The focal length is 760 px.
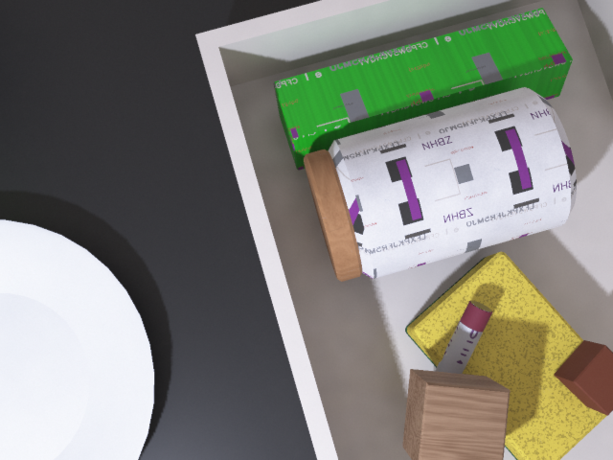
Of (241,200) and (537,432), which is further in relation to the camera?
(241,200)

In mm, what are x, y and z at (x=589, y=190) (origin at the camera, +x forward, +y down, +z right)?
(491, -26, 183)

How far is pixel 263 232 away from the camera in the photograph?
410 mm

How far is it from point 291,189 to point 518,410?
19.1 cm

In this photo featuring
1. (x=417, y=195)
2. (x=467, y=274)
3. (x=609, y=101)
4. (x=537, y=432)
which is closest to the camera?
(x=417, y=195)

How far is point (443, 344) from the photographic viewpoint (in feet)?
1.441

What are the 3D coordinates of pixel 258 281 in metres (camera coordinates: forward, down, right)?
(0.481, 0.032, -0.031)

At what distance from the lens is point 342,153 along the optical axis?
415mm

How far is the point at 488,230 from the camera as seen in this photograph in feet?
1.365

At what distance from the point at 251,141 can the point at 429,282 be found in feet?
0.476

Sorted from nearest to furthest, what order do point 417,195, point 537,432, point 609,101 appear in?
1. point 417,195
2. point 537,432
3. point 609,101

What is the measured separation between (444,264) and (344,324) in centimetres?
7.4

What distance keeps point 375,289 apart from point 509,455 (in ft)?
0.427

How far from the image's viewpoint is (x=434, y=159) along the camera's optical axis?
40.4cm

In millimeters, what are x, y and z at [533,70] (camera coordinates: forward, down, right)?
(450, -94, 135)

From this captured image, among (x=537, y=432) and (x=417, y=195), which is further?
(x=537, y=432)

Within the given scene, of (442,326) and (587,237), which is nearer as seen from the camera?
(442,326)

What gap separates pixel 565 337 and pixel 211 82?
250 mm

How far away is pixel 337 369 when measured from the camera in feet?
1.551

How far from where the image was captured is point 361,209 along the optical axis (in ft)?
1.317

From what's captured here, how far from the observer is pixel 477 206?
0.405 meters

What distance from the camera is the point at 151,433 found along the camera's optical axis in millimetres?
468

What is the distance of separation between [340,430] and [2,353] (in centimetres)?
21.4
